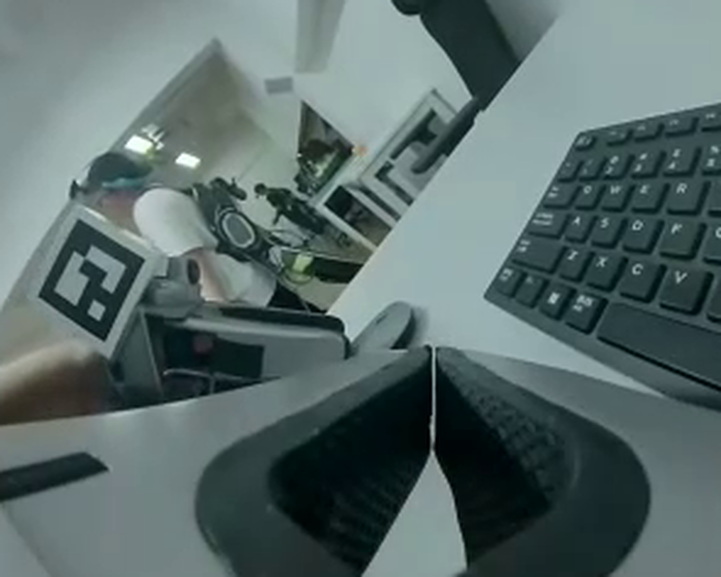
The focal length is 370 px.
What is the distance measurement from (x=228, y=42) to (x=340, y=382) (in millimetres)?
2941

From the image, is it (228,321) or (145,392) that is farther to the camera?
(228,321)

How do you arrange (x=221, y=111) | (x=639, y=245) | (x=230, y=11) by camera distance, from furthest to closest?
(x=221, y=111), (x=230, y=11), (x=639, y=245)

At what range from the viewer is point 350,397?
87mm

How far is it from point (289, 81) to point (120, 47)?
129.7cm

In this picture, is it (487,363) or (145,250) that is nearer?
(487,363)

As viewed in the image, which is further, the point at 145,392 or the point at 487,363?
the point at 145,392

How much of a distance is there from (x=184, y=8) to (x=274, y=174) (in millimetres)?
2696

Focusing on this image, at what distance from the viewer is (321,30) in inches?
69.10

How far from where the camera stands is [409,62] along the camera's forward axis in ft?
4.831

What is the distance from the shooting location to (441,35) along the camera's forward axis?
102.3 cm

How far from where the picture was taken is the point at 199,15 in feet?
7.167

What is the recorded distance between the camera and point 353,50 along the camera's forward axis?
1.734 m

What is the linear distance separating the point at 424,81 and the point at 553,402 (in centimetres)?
178.6

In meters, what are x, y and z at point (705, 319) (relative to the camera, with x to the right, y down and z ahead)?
(0.104, 0.017, 0.088)

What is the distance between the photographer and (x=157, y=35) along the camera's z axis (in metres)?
2.180

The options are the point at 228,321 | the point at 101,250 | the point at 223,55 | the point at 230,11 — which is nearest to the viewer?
the point at 101,250

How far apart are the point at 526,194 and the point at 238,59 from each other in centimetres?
278.5

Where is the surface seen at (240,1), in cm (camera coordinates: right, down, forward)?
(-81.9, -165.5, 180.2)

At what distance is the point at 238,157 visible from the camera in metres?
4.716

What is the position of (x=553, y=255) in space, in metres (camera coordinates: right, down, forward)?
(0.095, -0.013, 0.169)

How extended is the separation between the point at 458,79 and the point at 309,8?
2.722ft

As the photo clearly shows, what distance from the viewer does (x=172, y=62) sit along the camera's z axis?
2.246 m
